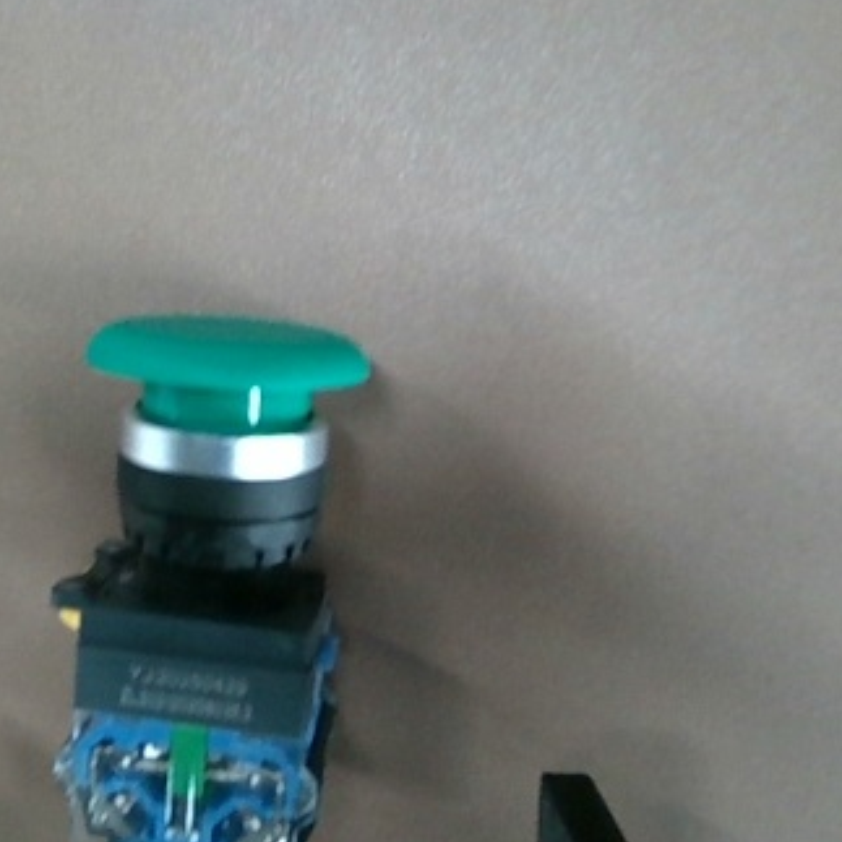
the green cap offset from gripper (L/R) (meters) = 0.002 to the left
